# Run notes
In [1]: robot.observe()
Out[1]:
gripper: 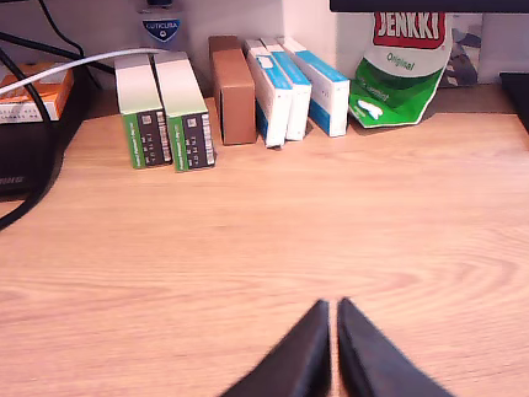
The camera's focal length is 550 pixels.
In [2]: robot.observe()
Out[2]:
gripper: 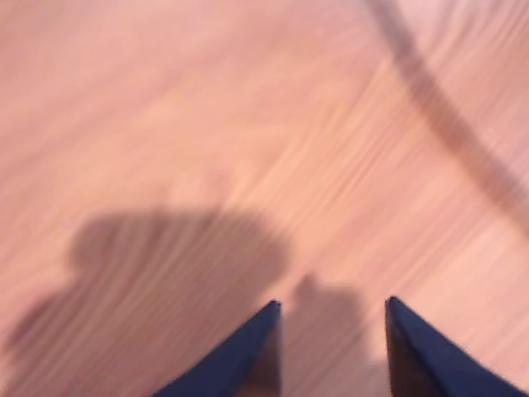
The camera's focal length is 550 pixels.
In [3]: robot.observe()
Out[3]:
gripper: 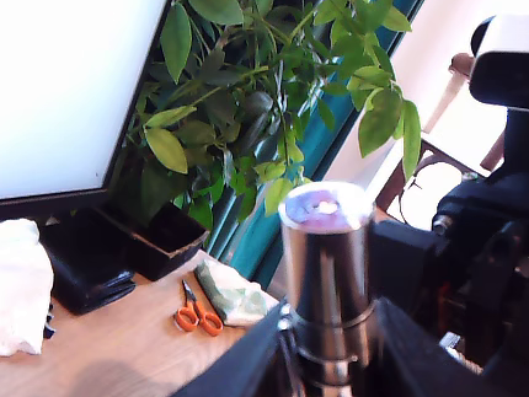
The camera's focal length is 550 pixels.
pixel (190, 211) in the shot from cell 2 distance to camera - 11 inches
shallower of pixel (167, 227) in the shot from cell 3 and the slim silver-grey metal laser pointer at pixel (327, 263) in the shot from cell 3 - the slim silver-grey metal laser pointer at pixel (327, 263) in the shot from cell 3
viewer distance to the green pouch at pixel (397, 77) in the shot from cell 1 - 22 inches
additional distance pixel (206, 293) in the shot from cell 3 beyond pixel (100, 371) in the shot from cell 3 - 8 inches
